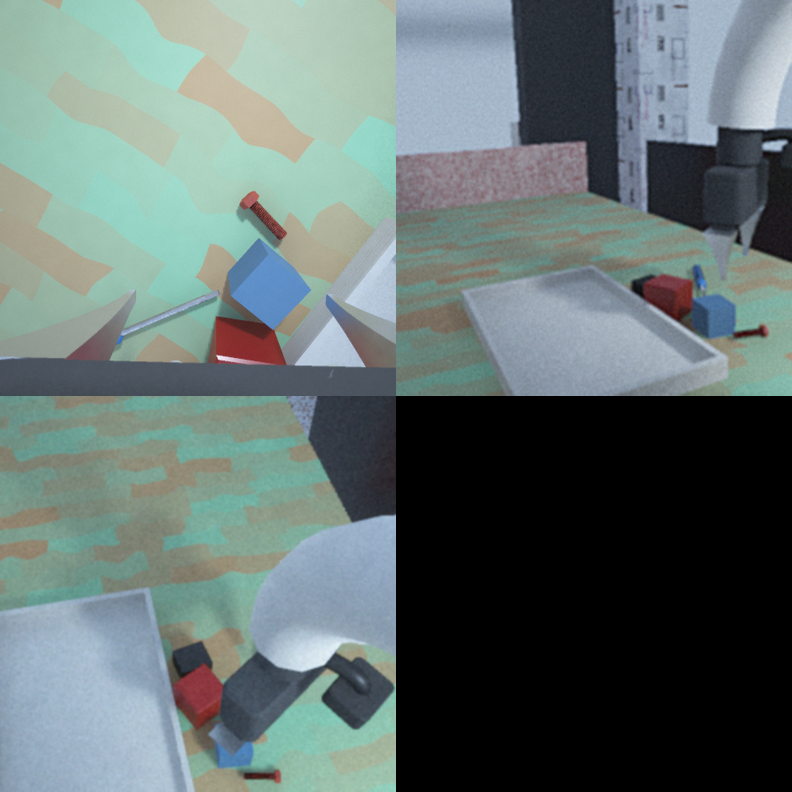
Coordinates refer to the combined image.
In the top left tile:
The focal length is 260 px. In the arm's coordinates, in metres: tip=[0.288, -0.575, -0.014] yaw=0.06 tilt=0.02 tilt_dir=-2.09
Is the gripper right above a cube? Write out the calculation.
Cube: pixel (266, 284)
Where the gripper would land: (224, 248)
Offset right in the image: about 0.024 m
Offset up in the image: about -0.010 m
Image right, in the arm's axes = (cos(yaw), sin(yaw)) = (cos(0.06), sin(0.06)) = (0.998, 0.060)
Image up, in the arm's axes = (-sin(yaw), cos(yaw)) = (-0.060, 0.998)
Move = offset right * image right + offset up * image up = 0.024 * (0.998, 0.060) + (-0.010) * (-0.060, 0.998) = (0.025, -0.009) m
Target = tip + move = (0.288, -0.575) + (0.025, -0.009) = (0.313, -0.584) m
Length of the move = sqrt(0.025^2 + (-0.009)^2) = 0.027 m
Lined up (within 0.02 m)? 0.027 >= 0.02, so no
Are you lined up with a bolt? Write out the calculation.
Bolt: pixel (262, 214)
Where the gripper would land: (224, 248)
Offset right in the image: about 0.025 m
Offset up in the image: about 0.027 m
Image right, in the arm's axes = (cos(yaw), sin(yaw)) = (cos(0.06), sin(0.06)) = (0.998, 0.060)
Image up, in the arm's axes = (-sin(yaw), cos(yaw)) = (-0.060, 0.998)
Move = offset right * image right + offset up * image up = 0.025 * (0.998, 0.060) + 0.027 * (-0.060, 0.998) = (0.023, 0.028) m
Target = tip + move = (0.288, -0.575) + (0.023, 0.028) = (0.311, -0.547) m
Length of the move = sqrt(0.023^2 + 0.028^2) = 0.036 m
Lined up (within 0.02 m)? 0.036 >= 0.02, so no
